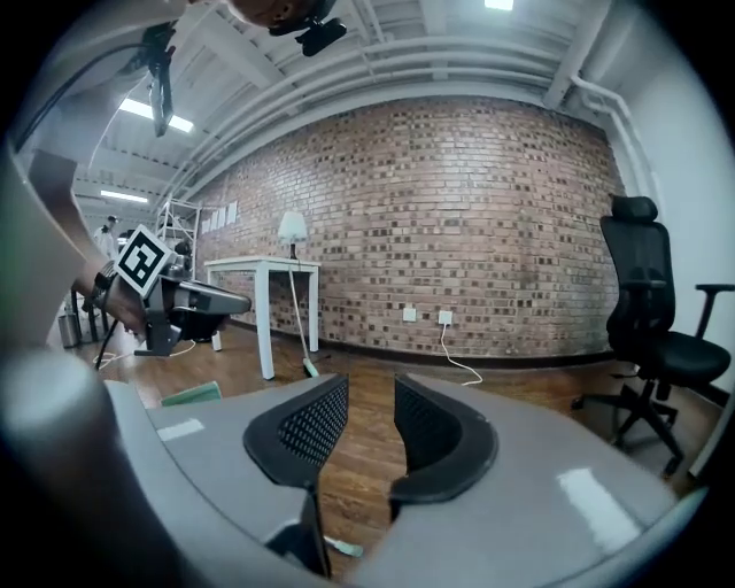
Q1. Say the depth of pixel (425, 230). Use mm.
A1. Estimated at 1189 millimetres.

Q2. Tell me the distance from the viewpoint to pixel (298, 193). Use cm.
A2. Its depth is about 151.1 centimetres.

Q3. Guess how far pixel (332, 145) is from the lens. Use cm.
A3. That's 137.8 centimetres.

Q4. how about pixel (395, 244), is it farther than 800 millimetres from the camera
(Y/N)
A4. Y.

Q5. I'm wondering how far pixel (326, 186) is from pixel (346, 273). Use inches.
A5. approx 32.5 inches

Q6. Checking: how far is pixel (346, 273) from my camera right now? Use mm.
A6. About 1396 millimetres.

